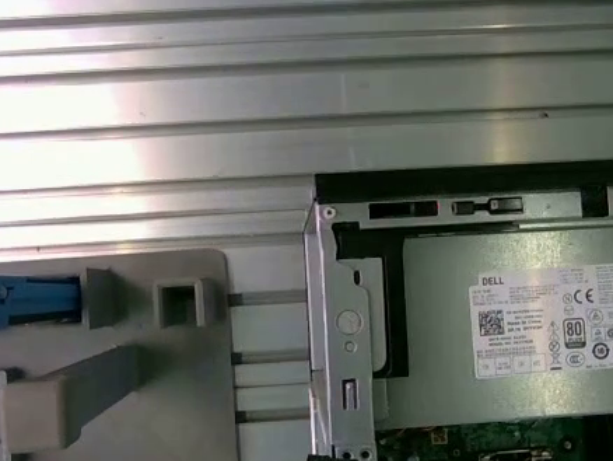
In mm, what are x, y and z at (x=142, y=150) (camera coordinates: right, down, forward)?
(-113, -55, 383)

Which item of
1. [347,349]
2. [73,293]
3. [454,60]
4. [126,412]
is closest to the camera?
[347,349]

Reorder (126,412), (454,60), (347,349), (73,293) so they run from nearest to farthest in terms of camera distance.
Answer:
(347,349) → (73,293) → (126,412) → (454,60)

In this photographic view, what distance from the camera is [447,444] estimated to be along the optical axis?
352 mm

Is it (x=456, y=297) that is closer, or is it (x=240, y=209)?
(x=456, y=297)

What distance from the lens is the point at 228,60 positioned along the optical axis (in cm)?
39.0

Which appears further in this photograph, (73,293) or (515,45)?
(515,45)

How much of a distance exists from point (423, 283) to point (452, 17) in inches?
9.96

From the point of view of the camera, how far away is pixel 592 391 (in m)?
0.220

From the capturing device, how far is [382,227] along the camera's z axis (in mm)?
214

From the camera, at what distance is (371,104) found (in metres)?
0.391

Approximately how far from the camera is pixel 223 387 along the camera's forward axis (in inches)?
14.40

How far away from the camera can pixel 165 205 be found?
38.1 centimetres

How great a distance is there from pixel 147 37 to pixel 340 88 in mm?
139

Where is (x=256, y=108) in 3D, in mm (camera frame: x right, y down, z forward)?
(-34, -84, 388)

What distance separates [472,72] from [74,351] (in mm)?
333

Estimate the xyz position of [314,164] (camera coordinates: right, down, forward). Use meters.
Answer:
(0.005, -0.045, 0.386)

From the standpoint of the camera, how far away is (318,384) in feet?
1.044

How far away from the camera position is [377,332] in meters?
0.207

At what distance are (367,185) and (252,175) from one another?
0.594ft

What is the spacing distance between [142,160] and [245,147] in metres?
0.072

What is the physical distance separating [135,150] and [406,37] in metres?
0.205

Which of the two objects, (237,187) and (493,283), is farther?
(237,187)
